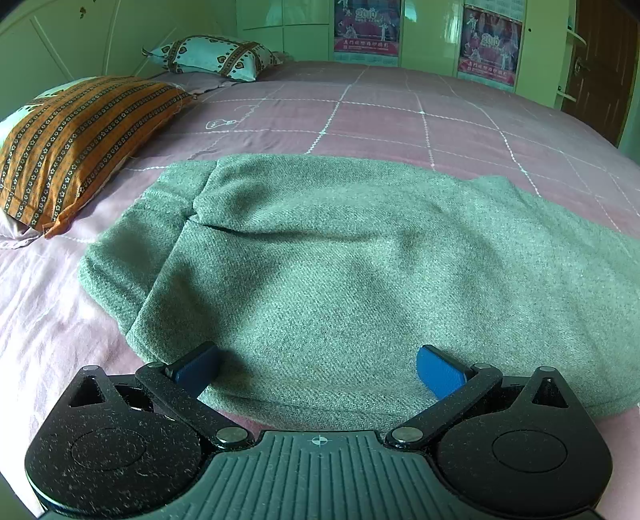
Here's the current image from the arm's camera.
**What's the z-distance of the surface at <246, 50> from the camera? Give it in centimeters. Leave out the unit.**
67.3

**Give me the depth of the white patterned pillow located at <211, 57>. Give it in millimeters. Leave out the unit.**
632

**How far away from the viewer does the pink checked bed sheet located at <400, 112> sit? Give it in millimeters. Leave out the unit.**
457

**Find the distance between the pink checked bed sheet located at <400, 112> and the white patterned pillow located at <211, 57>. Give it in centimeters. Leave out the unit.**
57.6

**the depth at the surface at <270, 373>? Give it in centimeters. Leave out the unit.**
13.1

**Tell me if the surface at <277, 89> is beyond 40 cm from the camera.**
Yes

